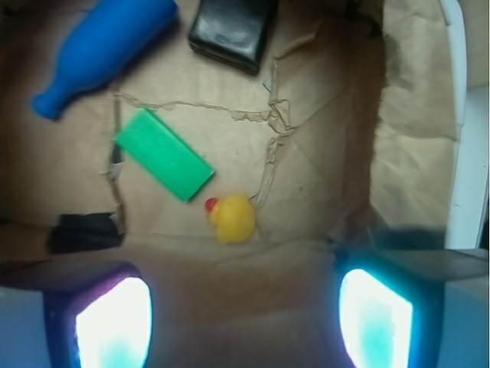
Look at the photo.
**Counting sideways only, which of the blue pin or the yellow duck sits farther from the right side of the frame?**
The blue pin

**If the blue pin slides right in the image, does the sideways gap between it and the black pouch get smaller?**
Yes

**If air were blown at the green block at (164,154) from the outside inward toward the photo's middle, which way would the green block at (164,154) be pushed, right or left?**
Right

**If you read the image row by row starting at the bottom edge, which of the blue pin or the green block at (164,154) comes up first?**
The green block

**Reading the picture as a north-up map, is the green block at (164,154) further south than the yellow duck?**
No

